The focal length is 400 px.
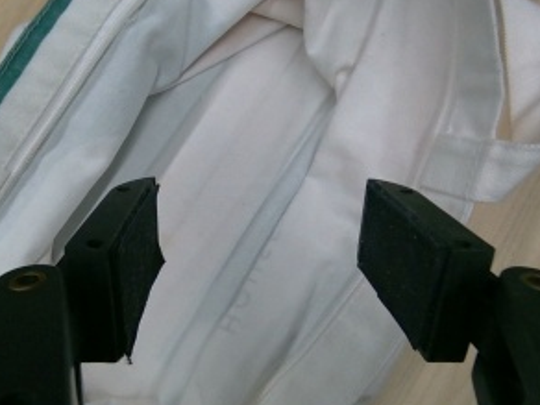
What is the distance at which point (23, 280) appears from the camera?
70 mm

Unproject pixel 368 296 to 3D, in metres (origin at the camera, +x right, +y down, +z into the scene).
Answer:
(0.041, 0.039, 0.170)

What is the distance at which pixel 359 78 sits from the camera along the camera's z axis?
0.197 meters

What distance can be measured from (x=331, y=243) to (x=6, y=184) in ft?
0.513

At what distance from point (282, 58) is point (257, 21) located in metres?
0.028

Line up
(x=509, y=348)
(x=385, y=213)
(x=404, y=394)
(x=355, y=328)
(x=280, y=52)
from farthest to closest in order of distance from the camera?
1. (x=280, y=52)
2. (x=404, y=394)
3. (x=355, y=328)
4. (x=385, y=213)
5. (x=509, y=348)

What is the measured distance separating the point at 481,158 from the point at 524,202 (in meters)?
0.077

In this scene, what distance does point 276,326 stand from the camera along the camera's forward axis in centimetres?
17.3

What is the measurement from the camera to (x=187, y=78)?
0.242m

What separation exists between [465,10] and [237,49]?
12.5 cm

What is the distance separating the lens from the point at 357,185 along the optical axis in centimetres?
19.5

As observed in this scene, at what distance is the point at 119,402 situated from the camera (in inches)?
7.61

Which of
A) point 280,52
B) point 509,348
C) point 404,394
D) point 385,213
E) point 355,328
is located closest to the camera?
point 509,348

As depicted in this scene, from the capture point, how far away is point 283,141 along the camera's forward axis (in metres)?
0.225

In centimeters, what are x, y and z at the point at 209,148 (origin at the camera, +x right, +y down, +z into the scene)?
(-3.5, -3.1, 22.9)

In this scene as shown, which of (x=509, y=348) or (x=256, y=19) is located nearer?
(x=509, y=348)

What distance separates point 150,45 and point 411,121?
0.131 metres

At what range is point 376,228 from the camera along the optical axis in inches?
4.24

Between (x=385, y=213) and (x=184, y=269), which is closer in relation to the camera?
(x=385, y=213)

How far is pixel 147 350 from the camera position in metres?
0.202

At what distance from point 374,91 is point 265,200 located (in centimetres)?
7.6

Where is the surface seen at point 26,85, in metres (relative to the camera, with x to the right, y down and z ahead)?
(-0.113, -0.054, 0.178)
